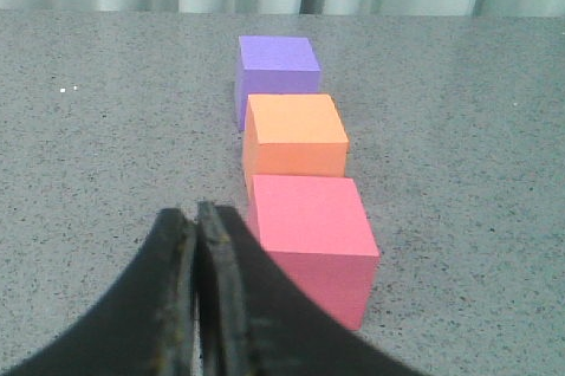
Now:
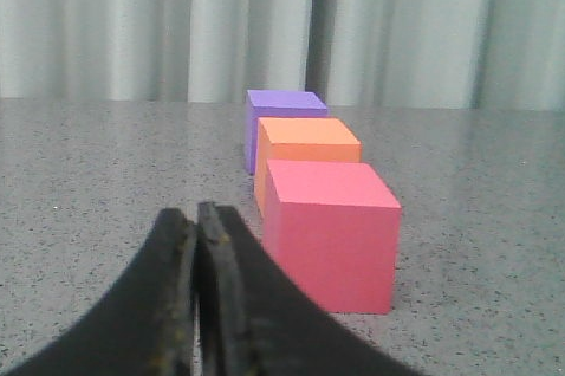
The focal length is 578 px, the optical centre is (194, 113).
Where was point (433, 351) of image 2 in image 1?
out of view
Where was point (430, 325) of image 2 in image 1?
[395, 344]
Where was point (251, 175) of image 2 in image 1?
[240, 134]
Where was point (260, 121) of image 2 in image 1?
[249, 100]
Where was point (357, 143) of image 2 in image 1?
[344, 140]
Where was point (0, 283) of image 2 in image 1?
out of view
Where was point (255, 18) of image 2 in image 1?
out of view
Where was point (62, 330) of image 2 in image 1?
hidden
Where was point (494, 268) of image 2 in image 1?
[464, 265]
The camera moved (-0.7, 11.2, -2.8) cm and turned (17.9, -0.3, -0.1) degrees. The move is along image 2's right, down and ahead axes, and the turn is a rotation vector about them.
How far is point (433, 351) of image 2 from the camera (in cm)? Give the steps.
Same point in image 1: out of view, so can't triangulate
Depth by eye ~ 27.2 cm
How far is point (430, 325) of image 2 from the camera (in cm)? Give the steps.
Same point in image 1: (395, 344)
Lens distortion: small
With the camera's turn undone = (395, 344) rotated by (-17.9, 0.3, 0.1) degrees = (440, 594)
Shift in y = 594 - 325 = 269 px
Pixels from centre = 594 - 113 = 481 px
Depth = (focal length * move down - pixels from centre * move ahead) / shift = (578 * 11.2 - 481 * (-2.8)) / 269 = (6473.6 - (-1346.8)) / 269 = 7820.4 / 269 = 29.1 cm
